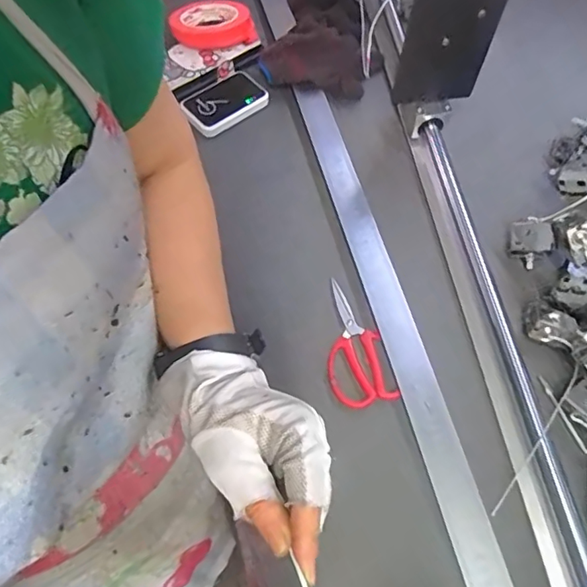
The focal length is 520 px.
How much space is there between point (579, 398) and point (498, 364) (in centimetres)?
7.5

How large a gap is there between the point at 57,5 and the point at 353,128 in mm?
490

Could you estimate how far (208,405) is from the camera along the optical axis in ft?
0.997

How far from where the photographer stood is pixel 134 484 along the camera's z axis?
1.256 feet

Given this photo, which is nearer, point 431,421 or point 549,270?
point 431,421

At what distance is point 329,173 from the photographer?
0.621 meters

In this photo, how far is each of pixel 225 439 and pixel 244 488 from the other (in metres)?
0.028

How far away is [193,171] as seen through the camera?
0.372 metres

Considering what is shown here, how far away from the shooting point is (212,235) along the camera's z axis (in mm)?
378

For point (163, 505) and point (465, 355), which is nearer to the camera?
point (163, 505)

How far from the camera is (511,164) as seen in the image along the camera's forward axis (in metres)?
0.697

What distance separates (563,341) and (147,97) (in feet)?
1.430

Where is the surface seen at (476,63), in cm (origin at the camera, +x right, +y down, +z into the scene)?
(20.9, -26.3, 58.8)

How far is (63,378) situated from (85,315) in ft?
0.106

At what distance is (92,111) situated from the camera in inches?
9.33

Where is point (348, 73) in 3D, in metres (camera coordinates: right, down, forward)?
(0.074, -0.296, 0.693)

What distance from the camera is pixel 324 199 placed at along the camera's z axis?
2.000 feet

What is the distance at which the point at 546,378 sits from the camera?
51.7cm

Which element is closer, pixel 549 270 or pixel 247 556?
pixel 247 556

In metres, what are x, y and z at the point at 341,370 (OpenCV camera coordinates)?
(0.047, 0.076, 0.513)

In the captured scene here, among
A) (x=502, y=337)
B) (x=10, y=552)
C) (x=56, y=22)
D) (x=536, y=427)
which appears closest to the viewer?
(x=56, y=22)

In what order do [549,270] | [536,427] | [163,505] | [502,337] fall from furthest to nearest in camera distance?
[549,270]
[502,337]
[536,427]
[163,505]
